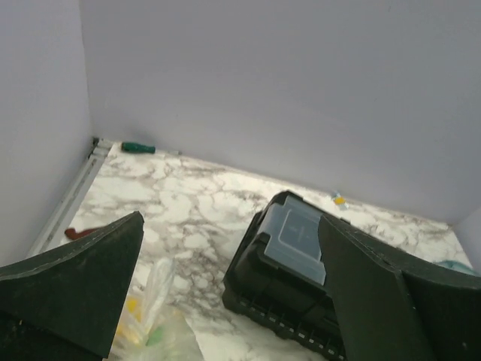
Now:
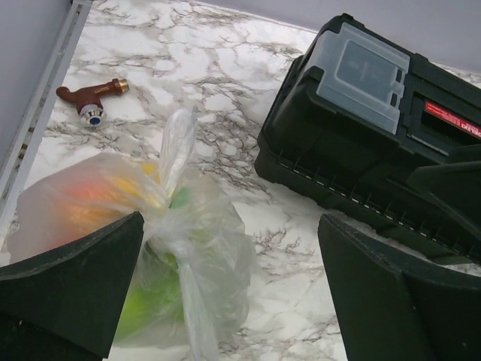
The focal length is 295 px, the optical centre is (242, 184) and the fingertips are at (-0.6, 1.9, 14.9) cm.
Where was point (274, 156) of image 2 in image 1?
[235, 295]
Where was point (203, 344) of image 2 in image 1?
out of view
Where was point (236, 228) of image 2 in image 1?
out of view
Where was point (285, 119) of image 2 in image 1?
[242, 270]
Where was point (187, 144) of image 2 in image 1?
[166, 288]
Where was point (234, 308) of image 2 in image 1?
out of view
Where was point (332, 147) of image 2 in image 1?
[278, 291]
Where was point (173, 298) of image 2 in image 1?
out of view
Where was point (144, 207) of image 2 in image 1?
[126, 344]
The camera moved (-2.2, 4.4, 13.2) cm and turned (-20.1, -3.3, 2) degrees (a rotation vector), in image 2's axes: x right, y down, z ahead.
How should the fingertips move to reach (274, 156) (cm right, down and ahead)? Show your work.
Same point in image 1: (235, 295)
Lens distortion: small
Corrected for the turn = (235, 295) rotated by (20.1, 3.3, -2) degrees = (254, 187)
Disparity in y = 187 - 156 = 31 px
Pixels from centre = 187 - 184 = 3 px
Depth = (focal length × move down - pixels from centre × move ahead) / disparity = (295 × 4.4 - 3 × 13.2) / 31 = (1298 - 39.6) / 31 = 1258.4 / 31 = 40.6 cm
Right of the camera = (x - centre x) × depth / focal length = (274 - 242) × 40.6 / 295 = 4.4 cm
Down from the camera = (y - centre y) × depth / focal length = (156 - 184) × 40.6 / 295 = -3.9 cm
From the fingertips = (right, down, depth) - fingertips = (4.4, -3.9, 40.6) - (-0.6, 1.9, 14.9) = (5.0, -5.8, 25.7) cm
Is that point where the fingertips would close? no
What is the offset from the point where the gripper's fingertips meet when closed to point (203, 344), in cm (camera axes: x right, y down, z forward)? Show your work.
Same point in image 1: out of view, so can't triangulate
Depth by eye ≈ 29.9 cm
Right of the camera ≈ -4.0 cm
Down from the camera ≈ 16.4 cm
From the fingertips = (right, down, depth) - fingertips = (-4.0, 16.4, 29.9) - (-0.6, 1.9, 14.9) = (-3.4, 14.5, 15.0) cm
Is that point where the fingertips would close? no
